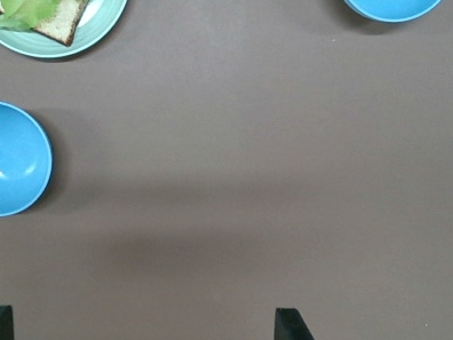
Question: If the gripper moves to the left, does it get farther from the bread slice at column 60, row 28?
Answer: No

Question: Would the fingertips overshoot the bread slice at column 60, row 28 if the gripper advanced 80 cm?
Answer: Yes

